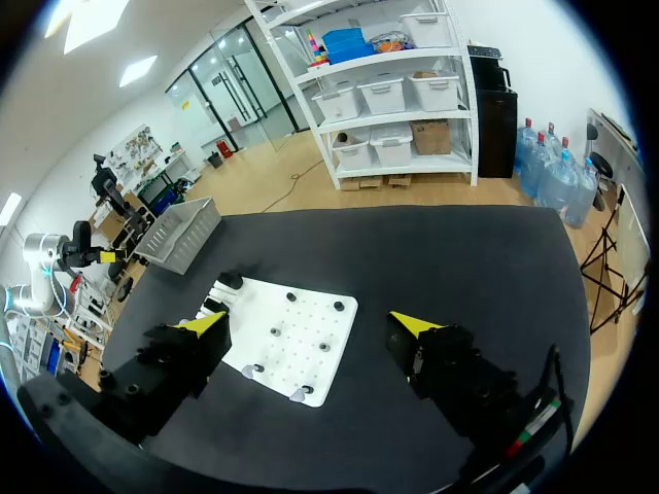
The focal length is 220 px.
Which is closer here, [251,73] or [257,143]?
[251,73]

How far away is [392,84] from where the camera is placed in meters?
1.019

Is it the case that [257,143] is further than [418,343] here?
Yes

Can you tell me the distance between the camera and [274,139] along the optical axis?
3.570 metres

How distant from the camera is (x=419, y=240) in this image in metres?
0.316

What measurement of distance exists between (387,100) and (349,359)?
1.427 m

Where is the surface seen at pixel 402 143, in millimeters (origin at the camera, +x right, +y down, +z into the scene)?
(594, -672, 1327)

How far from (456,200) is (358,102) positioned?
97.2 centimetres

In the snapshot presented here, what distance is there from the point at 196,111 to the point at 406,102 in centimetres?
429.7

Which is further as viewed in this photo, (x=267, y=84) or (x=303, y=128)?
(x=303, y=128)

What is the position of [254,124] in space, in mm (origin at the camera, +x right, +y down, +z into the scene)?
(-1171, -2213, 3611)

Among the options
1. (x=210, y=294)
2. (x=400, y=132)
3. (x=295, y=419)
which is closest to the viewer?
(x=295, y=419)

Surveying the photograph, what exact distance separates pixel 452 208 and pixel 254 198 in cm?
228.2

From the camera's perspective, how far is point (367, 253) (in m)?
0.341

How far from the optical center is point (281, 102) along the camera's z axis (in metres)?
3.079

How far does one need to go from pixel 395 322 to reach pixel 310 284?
0.257m

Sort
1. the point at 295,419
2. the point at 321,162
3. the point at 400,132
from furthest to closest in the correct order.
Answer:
1. the point at 321,162
2. the point at 400,132
3. the point at 295,419

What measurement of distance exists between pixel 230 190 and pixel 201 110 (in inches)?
96.23

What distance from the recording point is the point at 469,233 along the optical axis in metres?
0.285

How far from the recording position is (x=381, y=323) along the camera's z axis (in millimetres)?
256

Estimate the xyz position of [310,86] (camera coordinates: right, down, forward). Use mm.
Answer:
(-78, -1992, 2322)

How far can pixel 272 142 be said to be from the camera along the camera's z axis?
3.465 meters

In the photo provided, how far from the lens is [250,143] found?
157.49 inches
